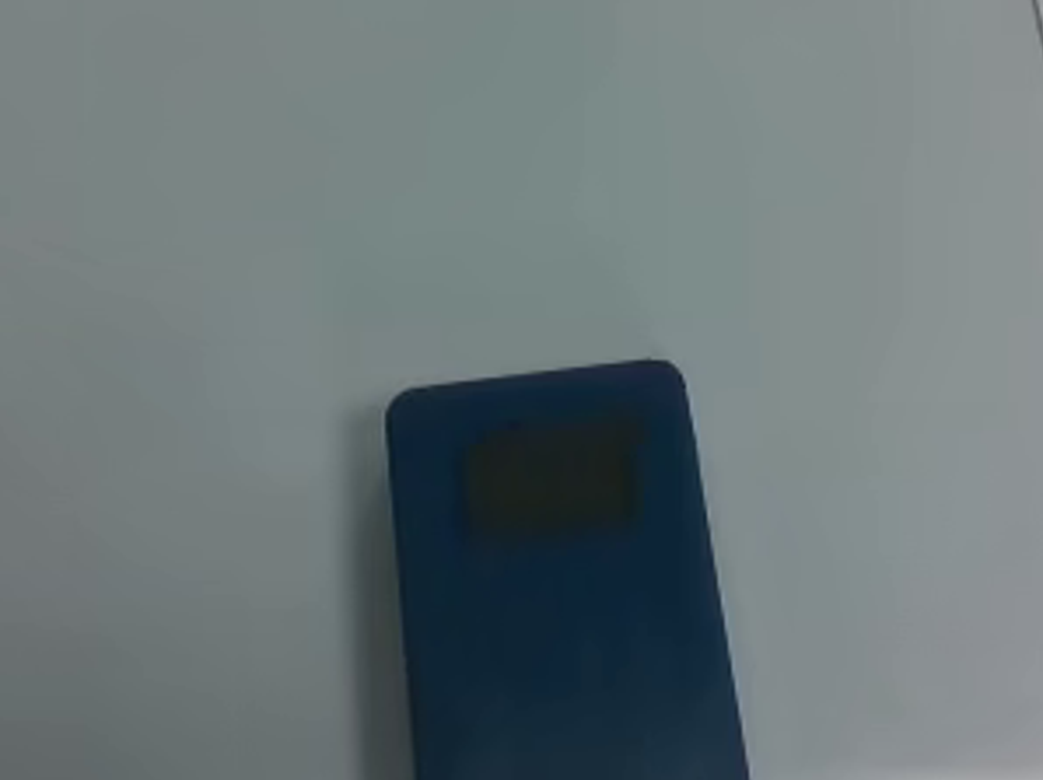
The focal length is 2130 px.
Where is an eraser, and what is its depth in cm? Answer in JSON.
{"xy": [575, 669], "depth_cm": 35.2}
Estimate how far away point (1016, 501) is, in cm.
39.1
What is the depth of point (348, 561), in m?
0.397
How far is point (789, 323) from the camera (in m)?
0.412
